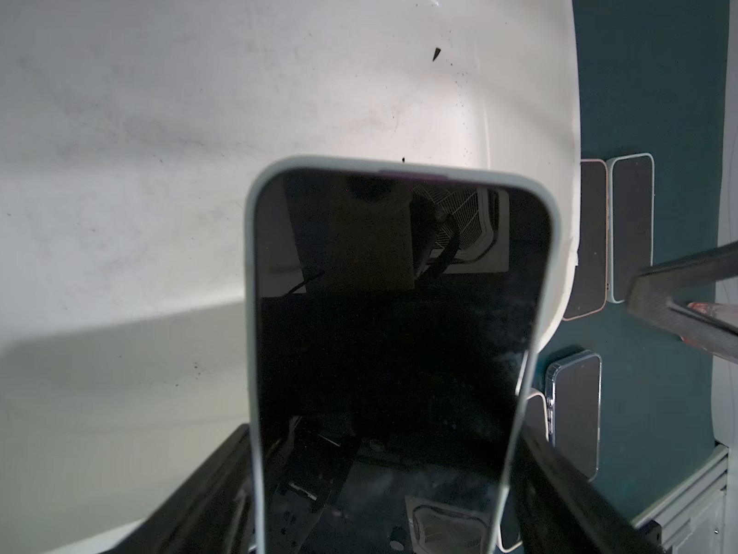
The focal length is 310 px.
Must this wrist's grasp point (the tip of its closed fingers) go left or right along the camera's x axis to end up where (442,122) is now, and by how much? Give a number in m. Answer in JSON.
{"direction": "right", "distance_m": 0.051}

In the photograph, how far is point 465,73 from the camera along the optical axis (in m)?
0.234

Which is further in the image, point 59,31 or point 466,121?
point 466,121

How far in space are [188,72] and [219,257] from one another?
0.319ft

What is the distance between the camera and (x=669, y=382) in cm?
39.9

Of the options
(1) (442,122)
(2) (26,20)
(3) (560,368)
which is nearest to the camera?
(2) (26,20)

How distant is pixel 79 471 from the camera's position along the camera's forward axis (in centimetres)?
18.4

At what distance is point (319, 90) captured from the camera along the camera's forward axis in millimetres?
200

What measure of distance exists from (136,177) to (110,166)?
1.1 cm

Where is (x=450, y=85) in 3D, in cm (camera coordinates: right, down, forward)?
(6.3, -13.8, 23.1)

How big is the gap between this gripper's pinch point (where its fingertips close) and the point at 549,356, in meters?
0.283

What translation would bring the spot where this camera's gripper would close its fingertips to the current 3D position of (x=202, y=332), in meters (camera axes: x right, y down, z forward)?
(-0.107, -0.017, 0.100)

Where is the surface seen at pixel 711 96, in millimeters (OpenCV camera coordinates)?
(433, -213, 359)

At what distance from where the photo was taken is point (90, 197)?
16.8 cm

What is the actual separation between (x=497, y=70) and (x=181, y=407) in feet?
1.050

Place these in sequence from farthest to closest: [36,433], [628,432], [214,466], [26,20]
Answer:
1. [628,432]
2. [36,433]
3. [26,20]
4. [214,466]

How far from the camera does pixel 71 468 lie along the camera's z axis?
182 mm

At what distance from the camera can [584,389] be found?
33.7 centimetres

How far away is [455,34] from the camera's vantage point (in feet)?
0.728

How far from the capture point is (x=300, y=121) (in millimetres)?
198

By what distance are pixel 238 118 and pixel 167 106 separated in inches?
1.38

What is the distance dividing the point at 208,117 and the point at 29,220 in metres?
0.098

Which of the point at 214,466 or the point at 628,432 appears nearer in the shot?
the point at 214,466

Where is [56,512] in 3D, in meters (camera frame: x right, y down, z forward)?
(-0.172, 0.122, 0.184)

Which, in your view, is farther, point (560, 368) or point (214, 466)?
point (560, 368)

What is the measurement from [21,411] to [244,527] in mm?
165

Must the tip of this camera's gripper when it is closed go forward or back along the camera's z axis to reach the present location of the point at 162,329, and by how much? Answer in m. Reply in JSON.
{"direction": "forward", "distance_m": 0.092}
